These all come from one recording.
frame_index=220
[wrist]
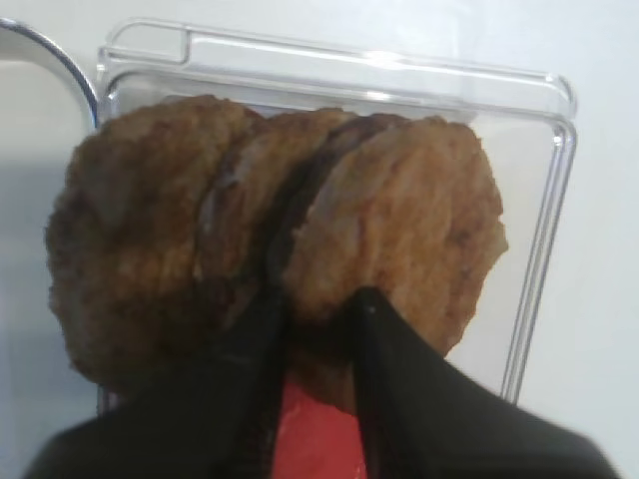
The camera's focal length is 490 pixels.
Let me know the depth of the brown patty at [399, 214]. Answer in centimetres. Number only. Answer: 12.1
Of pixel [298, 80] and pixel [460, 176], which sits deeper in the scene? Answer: pixel [298, 80]
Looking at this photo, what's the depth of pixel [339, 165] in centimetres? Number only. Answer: 11.8
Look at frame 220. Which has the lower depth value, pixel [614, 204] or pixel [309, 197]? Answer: pixel [309, 197]
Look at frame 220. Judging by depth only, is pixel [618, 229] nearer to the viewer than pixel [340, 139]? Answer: no
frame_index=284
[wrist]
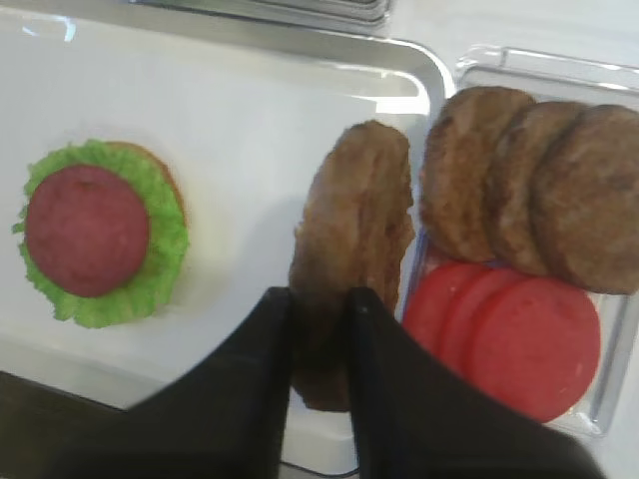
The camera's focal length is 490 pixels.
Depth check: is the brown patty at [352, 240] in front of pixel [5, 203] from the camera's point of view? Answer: yes
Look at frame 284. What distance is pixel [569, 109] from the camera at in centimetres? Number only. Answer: 23.4
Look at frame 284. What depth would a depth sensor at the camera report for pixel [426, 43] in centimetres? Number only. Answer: 29.0
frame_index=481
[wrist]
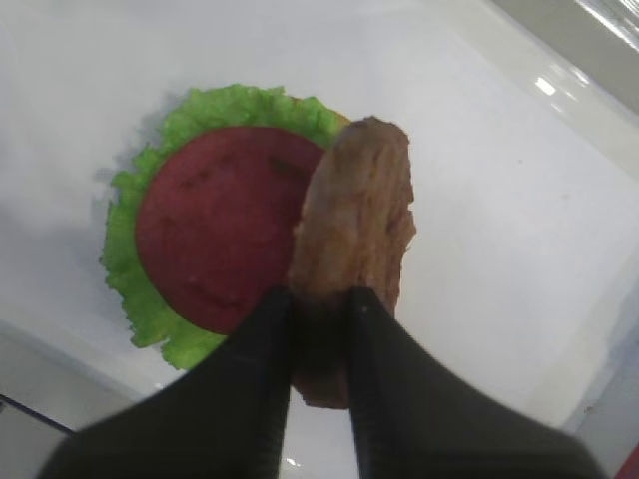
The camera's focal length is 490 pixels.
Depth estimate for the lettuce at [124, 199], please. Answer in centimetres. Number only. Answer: 18.9
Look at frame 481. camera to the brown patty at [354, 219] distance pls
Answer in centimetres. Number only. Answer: 11.6
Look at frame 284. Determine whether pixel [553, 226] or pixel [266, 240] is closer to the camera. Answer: pixel [553, 226]
